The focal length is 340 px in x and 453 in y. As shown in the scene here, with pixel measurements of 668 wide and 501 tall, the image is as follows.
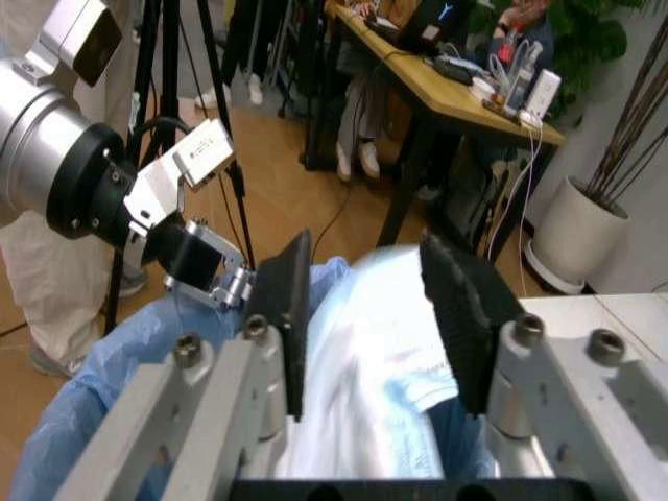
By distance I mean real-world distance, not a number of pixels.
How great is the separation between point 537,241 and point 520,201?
771mm

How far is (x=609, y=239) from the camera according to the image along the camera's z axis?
75.71 inches

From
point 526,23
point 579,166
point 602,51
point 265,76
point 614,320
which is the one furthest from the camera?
point 265,76

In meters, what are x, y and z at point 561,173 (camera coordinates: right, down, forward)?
(1.673, -0.419, 2.439)

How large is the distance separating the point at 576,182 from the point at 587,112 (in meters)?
0.444

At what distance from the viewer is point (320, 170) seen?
220.0 cm

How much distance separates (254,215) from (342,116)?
78.4cm

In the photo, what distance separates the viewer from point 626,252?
204.8 cm

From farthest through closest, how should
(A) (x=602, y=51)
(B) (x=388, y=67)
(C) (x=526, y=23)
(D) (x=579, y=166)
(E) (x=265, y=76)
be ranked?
1. (E) (x=265, y=76)
2. (D) (x=579, y=166)
3. (A) (x=602, y=51)
4. (C) (x=526, y=23)
5. (B) (x=388, y=67)

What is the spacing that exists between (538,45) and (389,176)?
46.77 inches

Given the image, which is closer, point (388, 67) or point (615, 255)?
point (388, 67)

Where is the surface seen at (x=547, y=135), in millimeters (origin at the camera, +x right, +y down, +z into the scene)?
(917, -367, 1422)

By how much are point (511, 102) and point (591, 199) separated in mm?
1072

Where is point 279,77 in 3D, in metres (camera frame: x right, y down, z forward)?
(-0.427, -1.065, 2.772)

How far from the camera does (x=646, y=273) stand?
196.5cm

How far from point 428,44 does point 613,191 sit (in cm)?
139.5

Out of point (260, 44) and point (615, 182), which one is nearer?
point (615, 182)

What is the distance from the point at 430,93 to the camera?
119.2cm

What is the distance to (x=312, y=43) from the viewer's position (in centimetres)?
187.0

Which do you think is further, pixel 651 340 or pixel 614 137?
pixel 614 137

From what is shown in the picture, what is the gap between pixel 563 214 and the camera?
198.7cm

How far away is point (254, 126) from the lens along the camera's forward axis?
7.543 ft

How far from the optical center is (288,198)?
189.1cm
